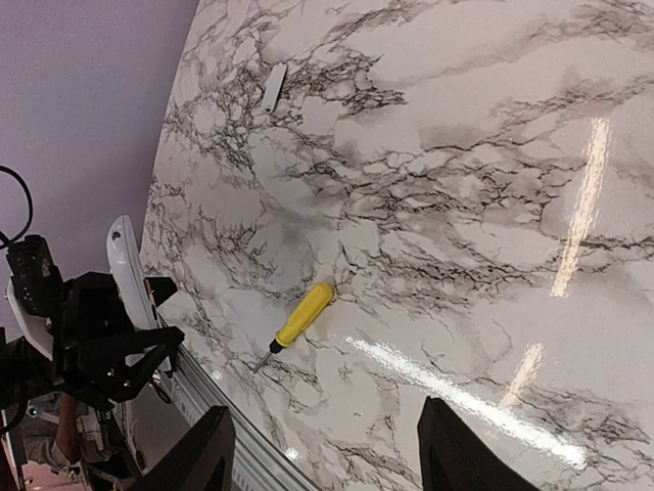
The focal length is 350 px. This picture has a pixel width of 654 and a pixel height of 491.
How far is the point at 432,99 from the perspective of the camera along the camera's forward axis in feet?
0.82

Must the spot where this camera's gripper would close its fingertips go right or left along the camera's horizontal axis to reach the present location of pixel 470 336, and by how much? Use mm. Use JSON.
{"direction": "right", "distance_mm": 103}

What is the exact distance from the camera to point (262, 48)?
411 millimetres

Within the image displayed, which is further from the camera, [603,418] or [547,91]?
[547,91]

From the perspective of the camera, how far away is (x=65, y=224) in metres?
0.60

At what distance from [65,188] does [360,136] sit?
0.62m

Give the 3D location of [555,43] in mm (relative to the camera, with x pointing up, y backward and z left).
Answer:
(138, -179, -165)

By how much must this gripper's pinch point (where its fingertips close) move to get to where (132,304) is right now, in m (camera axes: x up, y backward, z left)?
(0.010, -0.117, 0.127)

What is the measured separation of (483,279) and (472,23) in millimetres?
198

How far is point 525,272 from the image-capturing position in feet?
0.66

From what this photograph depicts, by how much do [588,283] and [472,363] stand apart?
0.10 meters

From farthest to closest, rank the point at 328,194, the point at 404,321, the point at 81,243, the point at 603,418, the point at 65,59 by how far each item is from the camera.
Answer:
the point at 81,243 → the point at 65,59 → the point at 328,194 → the point at 404,321 → the point at 603,418

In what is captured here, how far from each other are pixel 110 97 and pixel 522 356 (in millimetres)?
785

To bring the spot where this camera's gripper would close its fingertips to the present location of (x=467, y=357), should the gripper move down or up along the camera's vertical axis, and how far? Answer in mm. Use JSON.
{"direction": "down", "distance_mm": 29}

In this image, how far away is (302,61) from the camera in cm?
35.5

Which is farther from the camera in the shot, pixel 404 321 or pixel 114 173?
pixel 114 173

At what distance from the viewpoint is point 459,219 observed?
0.770 ft

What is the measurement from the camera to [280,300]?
0.36 metres

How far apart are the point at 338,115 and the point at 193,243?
0.991ft

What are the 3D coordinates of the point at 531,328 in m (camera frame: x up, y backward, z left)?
(-0.055, -0.195, -0.138)

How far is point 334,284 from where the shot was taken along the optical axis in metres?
0.31

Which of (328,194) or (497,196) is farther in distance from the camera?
(328,194)

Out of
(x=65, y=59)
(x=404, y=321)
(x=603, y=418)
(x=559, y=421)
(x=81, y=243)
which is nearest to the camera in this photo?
(x=603, y=418)

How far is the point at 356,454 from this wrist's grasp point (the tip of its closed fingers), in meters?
0.24

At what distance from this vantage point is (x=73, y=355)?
0.20 m

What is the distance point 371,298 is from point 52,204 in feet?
2.18

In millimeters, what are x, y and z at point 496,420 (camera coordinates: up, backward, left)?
(-124, -204, -124)
